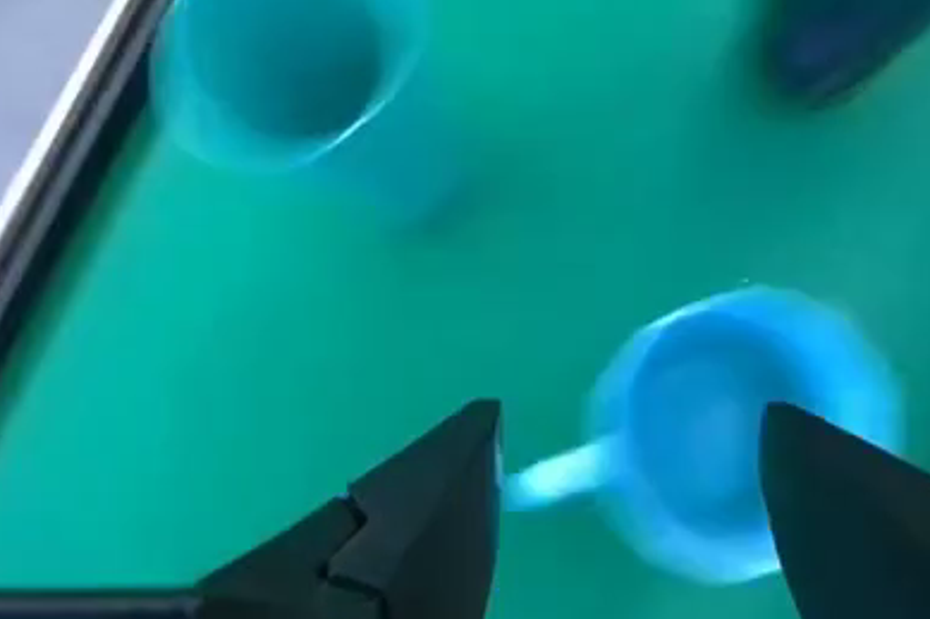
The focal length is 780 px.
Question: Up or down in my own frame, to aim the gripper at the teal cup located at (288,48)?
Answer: up

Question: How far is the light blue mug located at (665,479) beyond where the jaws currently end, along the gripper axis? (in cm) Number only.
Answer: 12.9

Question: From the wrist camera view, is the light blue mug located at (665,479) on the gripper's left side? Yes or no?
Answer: no

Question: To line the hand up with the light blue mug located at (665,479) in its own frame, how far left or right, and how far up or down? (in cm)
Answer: right 2.4, down 9.1

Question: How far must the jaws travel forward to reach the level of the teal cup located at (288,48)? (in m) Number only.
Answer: 0.186

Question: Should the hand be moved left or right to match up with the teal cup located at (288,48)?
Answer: left

